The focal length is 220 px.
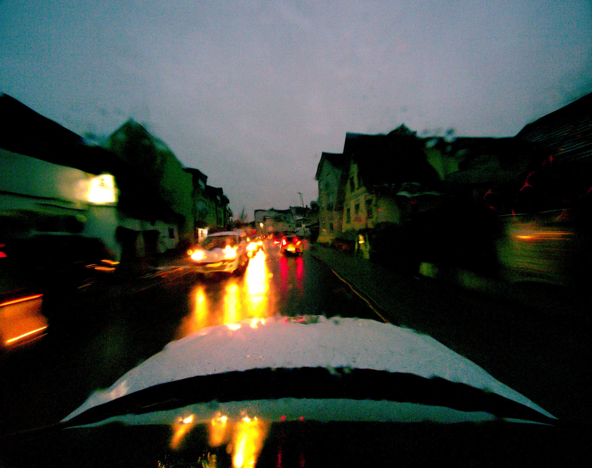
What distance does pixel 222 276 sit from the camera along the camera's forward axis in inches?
334

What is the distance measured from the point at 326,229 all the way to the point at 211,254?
24.9 m

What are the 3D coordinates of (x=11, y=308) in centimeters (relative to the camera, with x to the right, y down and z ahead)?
(-332, 86, 254)

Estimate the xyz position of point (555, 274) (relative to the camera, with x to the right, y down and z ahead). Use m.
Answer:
(3.44, 0.56, 2.98)

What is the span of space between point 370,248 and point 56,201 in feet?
51.0

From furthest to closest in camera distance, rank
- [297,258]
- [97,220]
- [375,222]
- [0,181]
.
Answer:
1. [297,258]
2. [375,222]
3. [97,220]
4. [0,181]

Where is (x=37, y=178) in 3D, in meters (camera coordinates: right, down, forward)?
(-10.22, -2.09, 8.63)

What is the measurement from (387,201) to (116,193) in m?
13.5

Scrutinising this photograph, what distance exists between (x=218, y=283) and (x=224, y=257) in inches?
38.8

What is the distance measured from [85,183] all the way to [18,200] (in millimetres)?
2739

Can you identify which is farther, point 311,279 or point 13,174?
point 13,174

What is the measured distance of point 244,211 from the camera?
48243 mm

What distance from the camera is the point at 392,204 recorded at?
46.0ft

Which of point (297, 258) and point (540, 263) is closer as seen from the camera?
point (540, 263)

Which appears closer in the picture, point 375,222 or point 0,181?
point 0,181

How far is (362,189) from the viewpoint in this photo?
1633 centimetres

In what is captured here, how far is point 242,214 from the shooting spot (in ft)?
157

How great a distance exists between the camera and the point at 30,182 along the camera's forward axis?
8370 mm

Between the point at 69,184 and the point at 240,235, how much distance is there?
7.82 m

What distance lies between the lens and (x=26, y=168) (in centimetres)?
827

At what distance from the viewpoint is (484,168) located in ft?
48.6

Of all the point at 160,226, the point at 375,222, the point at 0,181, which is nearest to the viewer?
the point at 0,181

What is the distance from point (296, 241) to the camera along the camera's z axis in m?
16.0
